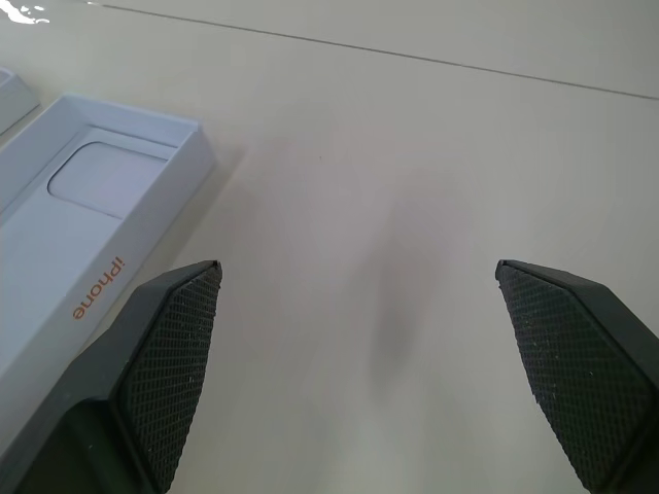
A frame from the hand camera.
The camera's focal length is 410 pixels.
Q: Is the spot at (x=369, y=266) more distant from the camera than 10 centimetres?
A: Yes.
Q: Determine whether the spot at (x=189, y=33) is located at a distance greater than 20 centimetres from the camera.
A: Yes.
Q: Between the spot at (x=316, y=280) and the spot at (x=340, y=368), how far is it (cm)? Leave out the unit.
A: 4.1
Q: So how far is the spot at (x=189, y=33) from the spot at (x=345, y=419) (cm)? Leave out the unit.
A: 29.4
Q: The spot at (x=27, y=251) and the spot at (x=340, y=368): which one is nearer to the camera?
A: spot at (x=340, y=368)
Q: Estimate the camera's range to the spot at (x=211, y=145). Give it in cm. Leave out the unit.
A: 21.8
